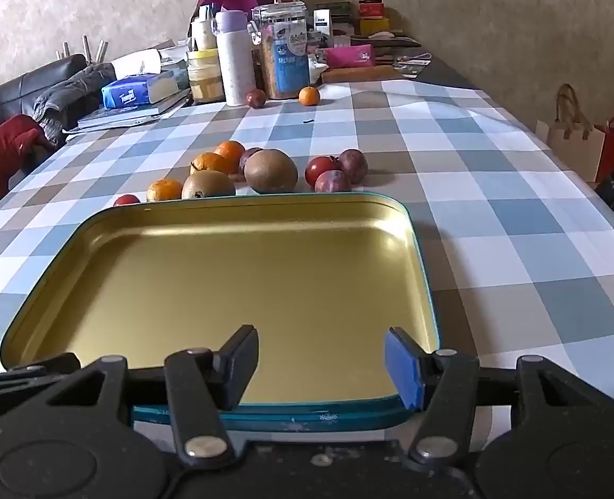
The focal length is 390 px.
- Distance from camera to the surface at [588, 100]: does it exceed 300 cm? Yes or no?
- no
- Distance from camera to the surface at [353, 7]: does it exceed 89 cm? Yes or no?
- yes
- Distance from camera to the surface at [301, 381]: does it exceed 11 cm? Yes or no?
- yes
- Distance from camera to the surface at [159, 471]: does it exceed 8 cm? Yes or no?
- no
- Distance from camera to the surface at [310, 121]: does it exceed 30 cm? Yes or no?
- yes
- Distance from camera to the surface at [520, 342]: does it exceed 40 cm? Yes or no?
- no
